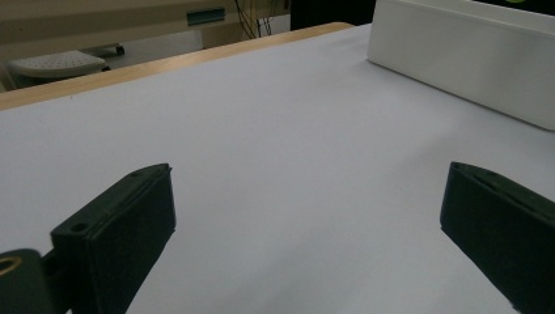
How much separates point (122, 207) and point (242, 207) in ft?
0.491

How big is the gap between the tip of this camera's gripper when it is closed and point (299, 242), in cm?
9.4

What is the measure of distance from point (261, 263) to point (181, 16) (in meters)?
1.486

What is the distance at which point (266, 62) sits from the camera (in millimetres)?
426

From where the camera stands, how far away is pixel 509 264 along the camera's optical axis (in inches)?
2.77

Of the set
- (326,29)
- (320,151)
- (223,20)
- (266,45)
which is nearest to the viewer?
(320,151)

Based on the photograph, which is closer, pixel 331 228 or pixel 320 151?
pixel 331 228

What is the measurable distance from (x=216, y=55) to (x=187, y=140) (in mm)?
269

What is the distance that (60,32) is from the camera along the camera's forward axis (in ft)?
3.651

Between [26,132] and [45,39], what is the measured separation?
1.149m

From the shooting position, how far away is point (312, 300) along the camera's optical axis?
16.4 cm

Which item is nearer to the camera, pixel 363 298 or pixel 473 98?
pixel 363 298

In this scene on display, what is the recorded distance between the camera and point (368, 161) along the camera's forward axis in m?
0.262

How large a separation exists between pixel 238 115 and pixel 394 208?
0.596ft

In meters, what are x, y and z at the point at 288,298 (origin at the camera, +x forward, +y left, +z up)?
(0.163, -0.006, -0.082)

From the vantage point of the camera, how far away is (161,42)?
2131 millimetres

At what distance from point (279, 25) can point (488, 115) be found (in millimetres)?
1661

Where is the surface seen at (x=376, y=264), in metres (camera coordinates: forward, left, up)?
(0.183, -0.064, -0.070)

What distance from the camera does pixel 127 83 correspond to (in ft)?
1.156

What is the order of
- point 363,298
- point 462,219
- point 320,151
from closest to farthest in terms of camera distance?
point 462,219, point 363,298, point 320,151

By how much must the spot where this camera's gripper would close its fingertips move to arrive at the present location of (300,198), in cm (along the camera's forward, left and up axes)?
(11.0, -0.8, -2.5)

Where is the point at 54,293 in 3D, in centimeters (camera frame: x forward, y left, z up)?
(5.4, 4.3, -2.6)

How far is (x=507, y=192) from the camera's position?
0.071m

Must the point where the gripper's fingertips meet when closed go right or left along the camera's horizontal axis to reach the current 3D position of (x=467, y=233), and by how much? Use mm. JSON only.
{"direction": "right", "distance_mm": 46}

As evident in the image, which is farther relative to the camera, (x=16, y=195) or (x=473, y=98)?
(x=473, y=98)

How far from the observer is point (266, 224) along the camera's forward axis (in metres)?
0.203

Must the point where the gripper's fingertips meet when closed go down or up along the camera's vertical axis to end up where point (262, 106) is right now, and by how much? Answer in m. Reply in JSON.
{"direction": "up", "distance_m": 0.065}
